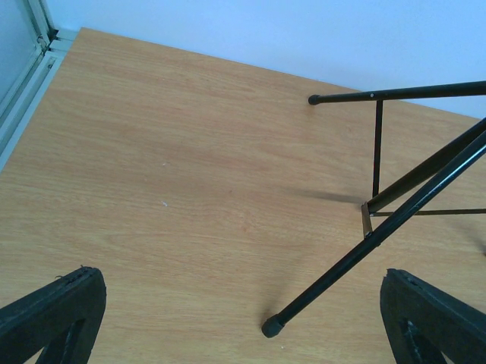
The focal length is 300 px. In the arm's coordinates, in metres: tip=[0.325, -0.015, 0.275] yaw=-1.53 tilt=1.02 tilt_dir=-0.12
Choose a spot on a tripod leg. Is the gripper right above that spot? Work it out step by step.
Tripod leg: pixel (471, 153)
Spot straight below the gripper: (181, 336)
Error right in the picture ≈ 0.209 m
Error up in the picture ≈ 0.129 m
Picture right, in the arm's axes = (cos(yaw), sin(yaw)) = (cos(-1.53), sin(-1.53)) = (0.041, -0.999)
Picture up, in the arm's axes = (-sin(yaw), cos(yaw)) = (0.999, 0.041)
Move = error right × picture right + error up × picture up = 0.209 × (0.041, -0.999) + 0.129 × (0.999, 0.041) = (0.137, -0.204) m
New position = tip + move = (0.325, -0.015) + (0.137, -0.204) = (0.462, -0.219) m
Length of the move = √(0.137² + (-0.204)²) = 0.246 m
Lined up (within 0.02 m)? 0.246 ≥ 0.02, so no
